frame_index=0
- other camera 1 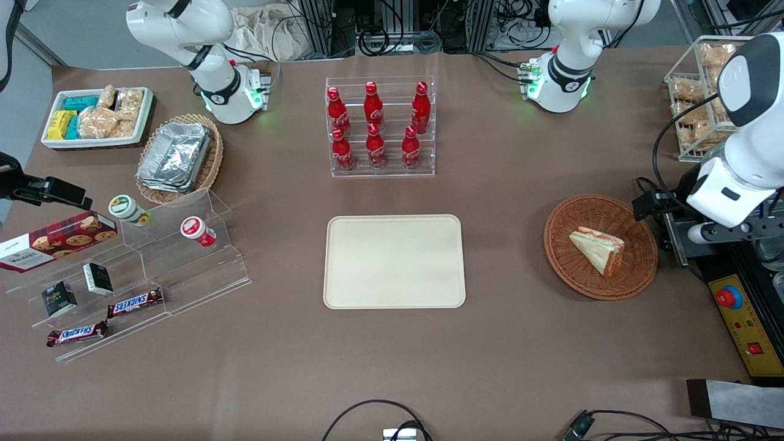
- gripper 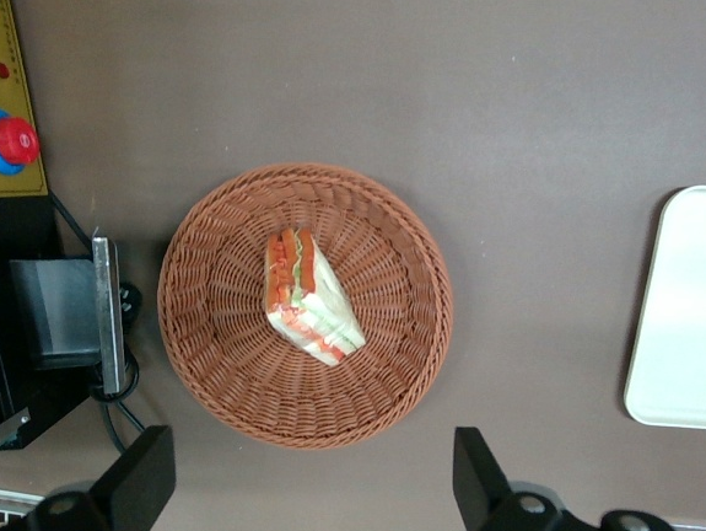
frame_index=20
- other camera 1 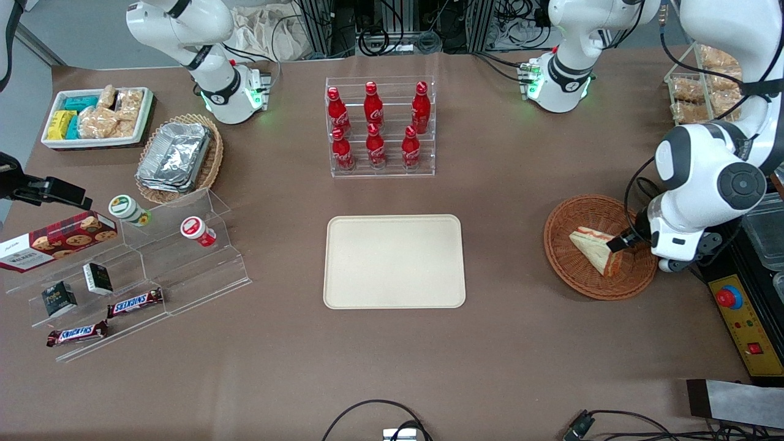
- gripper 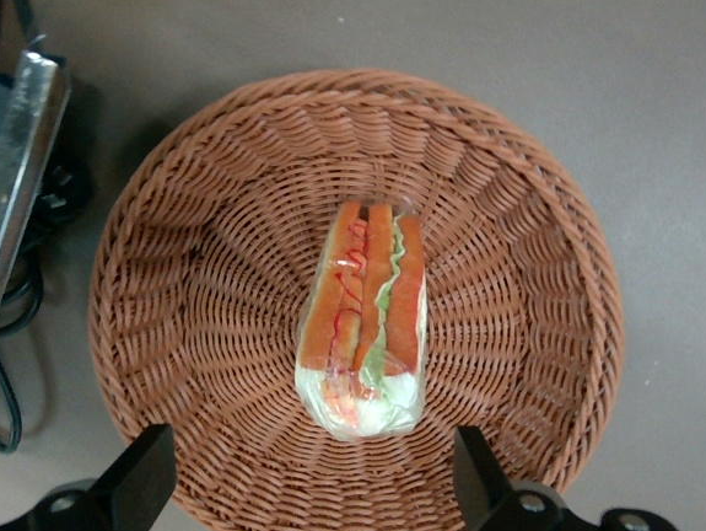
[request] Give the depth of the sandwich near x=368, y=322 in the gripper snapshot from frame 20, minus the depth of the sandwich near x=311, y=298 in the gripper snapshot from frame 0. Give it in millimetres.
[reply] -193 millimeters
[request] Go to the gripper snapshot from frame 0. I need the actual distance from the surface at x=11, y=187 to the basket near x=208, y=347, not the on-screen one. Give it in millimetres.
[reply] approx. 240 millimeters
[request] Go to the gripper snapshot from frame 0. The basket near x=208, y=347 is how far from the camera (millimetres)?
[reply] approx. 513 millimeters
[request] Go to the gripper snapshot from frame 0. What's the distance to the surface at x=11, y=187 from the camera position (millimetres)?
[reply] approx. 448 millimeters
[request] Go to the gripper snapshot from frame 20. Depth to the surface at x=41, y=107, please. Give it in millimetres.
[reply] approx. 217 millimeters
